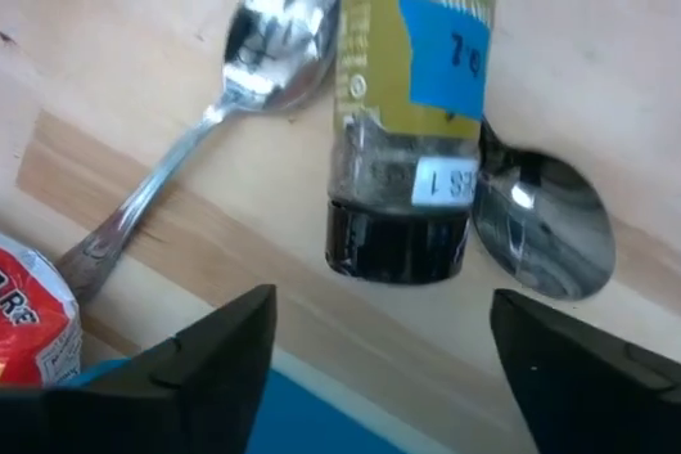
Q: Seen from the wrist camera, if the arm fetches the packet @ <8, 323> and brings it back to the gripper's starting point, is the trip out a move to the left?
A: Yes.
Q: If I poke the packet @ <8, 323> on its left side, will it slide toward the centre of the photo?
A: Yes.
